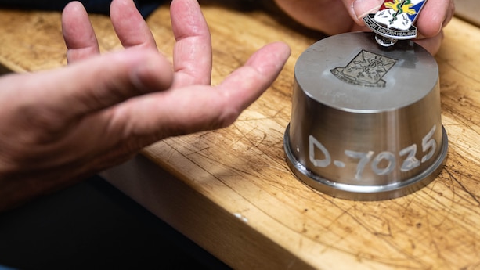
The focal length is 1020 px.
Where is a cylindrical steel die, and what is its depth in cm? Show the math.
Position in the image: (366, 118)
Edge pixels: (347, 34), (383, 198)
Size in pixels = √((383 − 347)² + (198 − 34)²) = 168 px
True size ≈ 7.8 cm
Depth = focal length × true size ÷ size in pixels = 1020 × 7.8 ÷ 168 = 47.4 cm
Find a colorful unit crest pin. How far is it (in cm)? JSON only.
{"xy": [395, 17], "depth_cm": 48.7}
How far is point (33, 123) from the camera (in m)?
0.409
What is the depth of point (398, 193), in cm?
47.4
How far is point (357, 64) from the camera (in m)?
0.485
